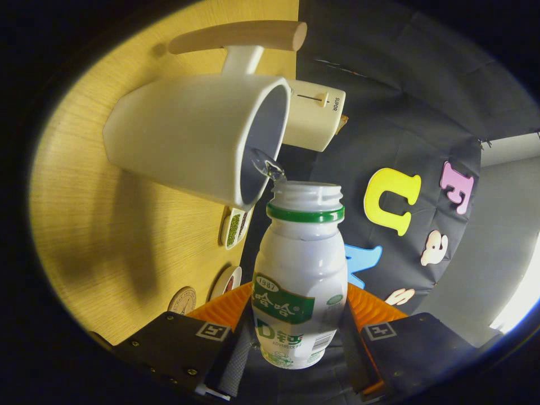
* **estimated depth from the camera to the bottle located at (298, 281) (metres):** 0.08
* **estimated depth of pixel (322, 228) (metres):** 0.08
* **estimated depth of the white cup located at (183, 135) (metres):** 0.06
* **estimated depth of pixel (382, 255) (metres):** 0.71
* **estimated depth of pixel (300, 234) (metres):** 0.08
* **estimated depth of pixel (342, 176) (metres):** 0.72
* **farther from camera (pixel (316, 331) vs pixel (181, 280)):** pixel (181, 280)
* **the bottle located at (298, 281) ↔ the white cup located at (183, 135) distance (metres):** 0.09
